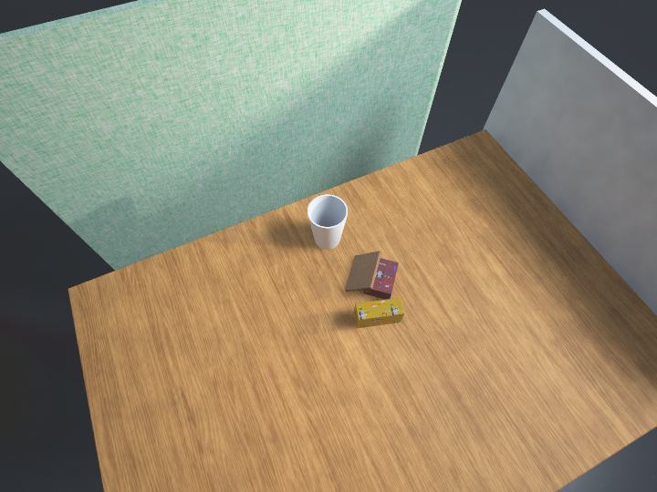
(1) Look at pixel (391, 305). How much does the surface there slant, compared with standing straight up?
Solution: 90 degrees.
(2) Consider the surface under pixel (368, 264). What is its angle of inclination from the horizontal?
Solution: 43 degrees.
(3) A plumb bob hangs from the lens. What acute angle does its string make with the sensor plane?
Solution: 61 degrees.
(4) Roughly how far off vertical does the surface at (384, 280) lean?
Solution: 90 degrees.
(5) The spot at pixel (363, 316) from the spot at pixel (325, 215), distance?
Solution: 0.254 m.
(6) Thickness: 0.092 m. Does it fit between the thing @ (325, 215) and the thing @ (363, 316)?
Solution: Yes.
